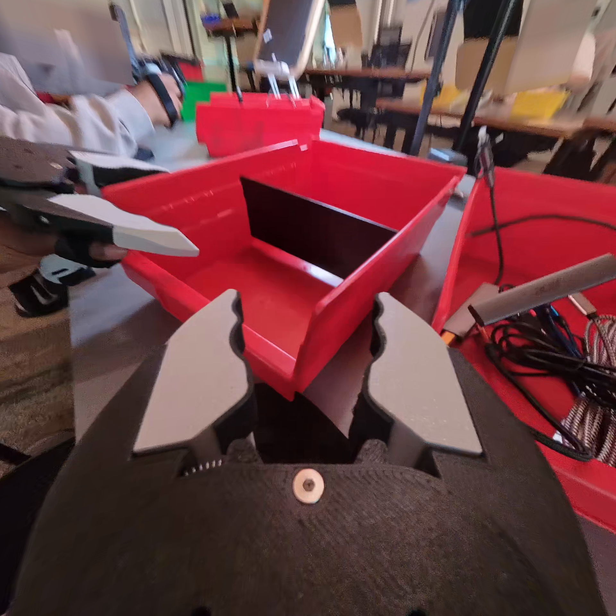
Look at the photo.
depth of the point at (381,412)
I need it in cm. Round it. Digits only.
7
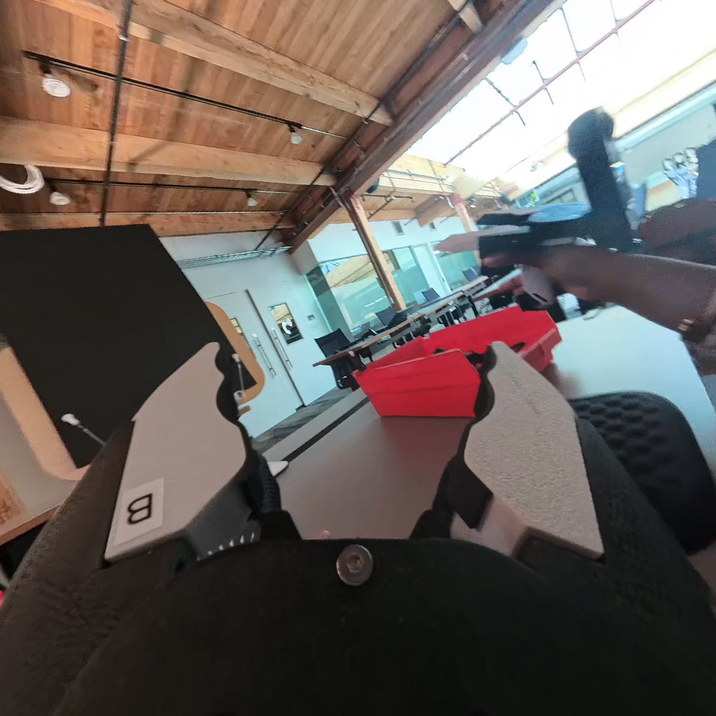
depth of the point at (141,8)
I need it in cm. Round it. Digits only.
192
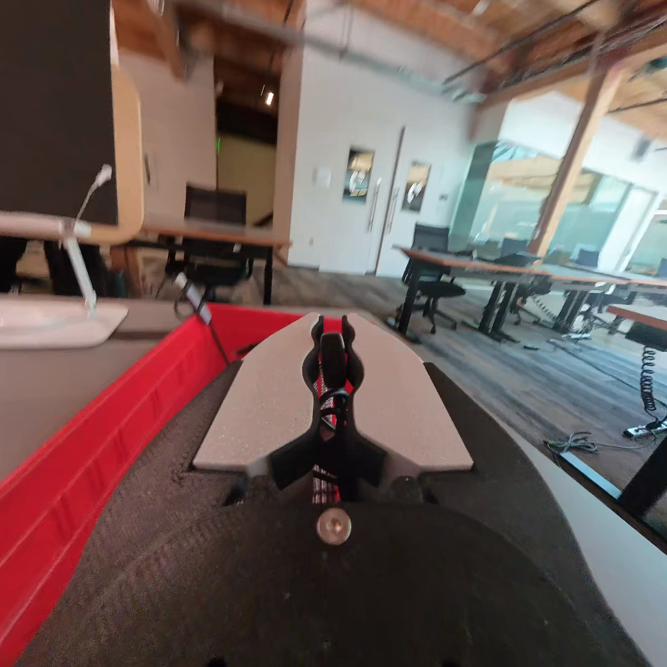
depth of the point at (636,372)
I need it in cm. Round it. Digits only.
260
